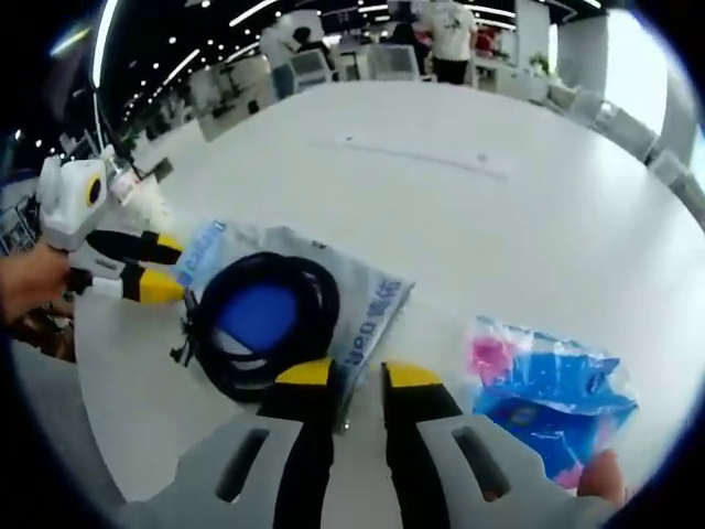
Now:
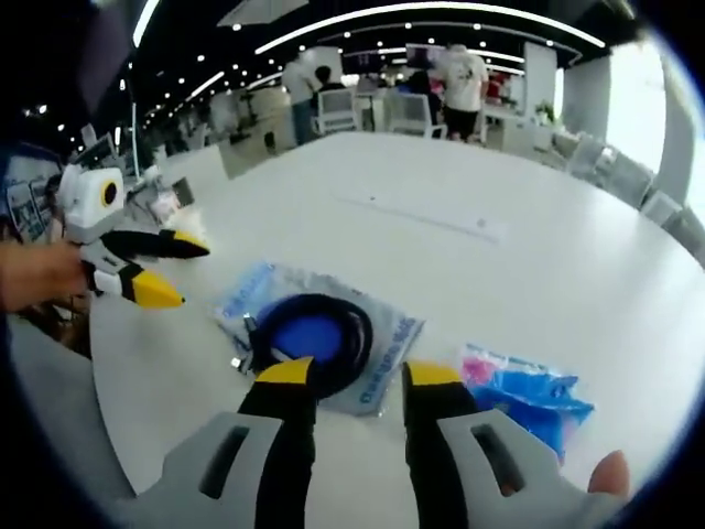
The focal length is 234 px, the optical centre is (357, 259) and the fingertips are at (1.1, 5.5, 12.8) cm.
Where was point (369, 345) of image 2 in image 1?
[334, 316]
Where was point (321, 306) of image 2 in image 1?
[272, 269]
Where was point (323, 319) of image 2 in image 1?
[276, 285]
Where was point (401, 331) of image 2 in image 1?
[381, 299]
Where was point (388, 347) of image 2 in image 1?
[362, 323]
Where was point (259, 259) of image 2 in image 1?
[212, 219]
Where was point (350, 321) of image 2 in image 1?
[306, 284]
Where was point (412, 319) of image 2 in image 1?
[396, 281]
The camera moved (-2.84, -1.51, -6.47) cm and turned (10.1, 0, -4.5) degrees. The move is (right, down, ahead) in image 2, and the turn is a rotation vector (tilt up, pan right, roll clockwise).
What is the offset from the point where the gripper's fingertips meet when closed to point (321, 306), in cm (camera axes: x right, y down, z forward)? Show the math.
Match in image 1: (272, 269)
Lens distortion: small
Corrected for the turn = (272, 269) rotated by (-10.1, 0, 4.5) degrees = (268, 304)
Parallax in x = 268 - 321 = -53 px
Pixels from centre = 268 - 357 = -89 px
Depth = (focal length * move right - pixels from centre * move ahead) / parallax = (234 * (-2.84) - (-89) * (-6.47)) / (-53) = (-664.56 - 575.83) / (-53) = -1240.39 / (-53) = 23.4 cm
Right of the camera: about -3.8 cm
Down from the camera: about 4.8 cm
From the fingertips = (right, down, depth) - fingertips = (-3.8, 4.8, 23.4) - (1.1, 5.5, 12.8) = (-4.9, -0.7, 10.6) cm
Would closing now pinch that exact spot? no
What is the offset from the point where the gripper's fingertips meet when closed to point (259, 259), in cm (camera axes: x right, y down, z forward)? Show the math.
Match in image 1: (212, 219)
Lens distortion: too large to triangulate
Estimated depth: about 32.0 cm
Right of the camera: about -14.3 cm
Down from the camera: about 0.0 cm
From the fingertips = (right, down, depth) - fingertips = (-14.3, 0.0, 32.0) - (1.1, 5.5, 12.8) = (-15.4, -5.5, 19.2) cm
Would closing now pinch that exact spot? no
